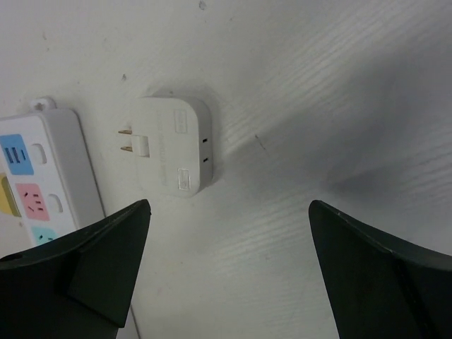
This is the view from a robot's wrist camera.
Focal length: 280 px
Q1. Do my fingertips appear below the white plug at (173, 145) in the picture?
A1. yes

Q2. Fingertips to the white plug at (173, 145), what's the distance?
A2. roughly 2.2 inches

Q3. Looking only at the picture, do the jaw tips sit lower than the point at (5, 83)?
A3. yes

